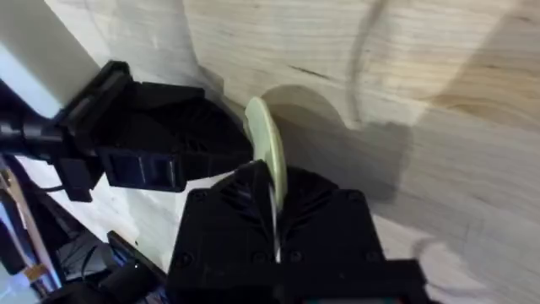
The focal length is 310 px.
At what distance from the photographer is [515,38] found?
0.458ft

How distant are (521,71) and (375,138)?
0.080 metres

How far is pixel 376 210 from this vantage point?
21.8 centimetres

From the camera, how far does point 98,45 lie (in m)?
0.343

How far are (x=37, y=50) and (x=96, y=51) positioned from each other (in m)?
0.190

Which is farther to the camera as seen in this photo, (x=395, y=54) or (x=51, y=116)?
(x=51, y=116)

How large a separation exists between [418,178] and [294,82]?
4.03 inches

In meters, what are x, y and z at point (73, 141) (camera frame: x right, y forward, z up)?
(-0.124, 0.192, 0.004)

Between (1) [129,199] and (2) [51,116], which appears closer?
(2) [51,116]

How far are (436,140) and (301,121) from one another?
89 mm

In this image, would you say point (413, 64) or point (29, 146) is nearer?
point (413, 64)

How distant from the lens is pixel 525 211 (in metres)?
0.165

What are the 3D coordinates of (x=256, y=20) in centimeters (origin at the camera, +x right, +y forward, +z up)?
(-1.2, 21.4, 8.8)

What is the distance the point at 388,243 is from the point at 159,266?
15.83 inches

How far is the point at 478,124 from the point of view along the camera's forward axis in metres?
0.162

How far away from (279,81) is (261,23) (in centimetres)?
4.1

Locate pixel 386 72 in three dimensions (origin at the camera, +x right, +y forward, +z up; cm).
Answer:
(6.5, 17.8, 4.4)

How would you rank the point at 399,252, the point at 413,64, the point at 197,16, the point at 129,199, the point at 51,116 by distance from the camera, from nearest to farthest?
the point at 413,64, the point at 51,116, the point at 399,252, the point at 197,16, the point at 129,199

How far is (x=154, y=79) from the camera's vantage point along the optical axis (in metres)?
0.308

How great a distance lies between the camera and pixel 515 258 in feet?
0.581

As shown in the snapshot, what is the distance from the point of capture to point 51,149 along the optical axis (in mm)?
191

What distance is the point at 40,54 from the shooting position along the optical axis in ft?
0.595

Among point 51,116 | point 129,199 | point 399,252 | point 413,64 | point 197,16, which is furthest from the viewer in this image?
point 129,199
